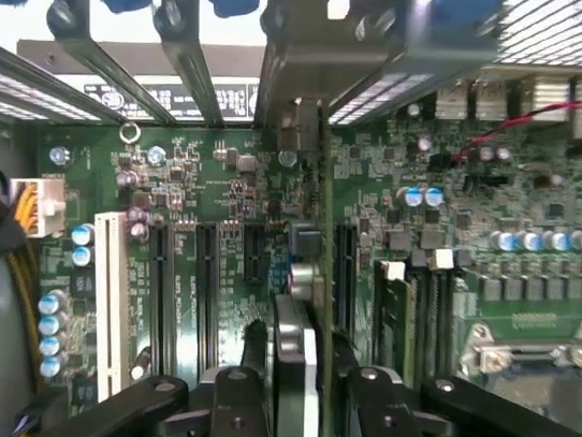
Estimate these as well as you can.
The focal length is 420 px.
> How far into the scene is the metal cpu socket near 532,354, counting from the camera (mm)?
208
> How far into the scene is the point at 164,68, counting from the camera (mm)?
100
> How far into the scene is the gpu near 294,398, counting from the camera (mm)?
110
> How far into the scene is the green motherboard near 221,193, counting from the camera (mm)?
188
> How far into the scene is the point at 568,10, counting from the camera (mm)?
111
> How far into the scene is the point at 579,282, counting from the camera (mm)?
207
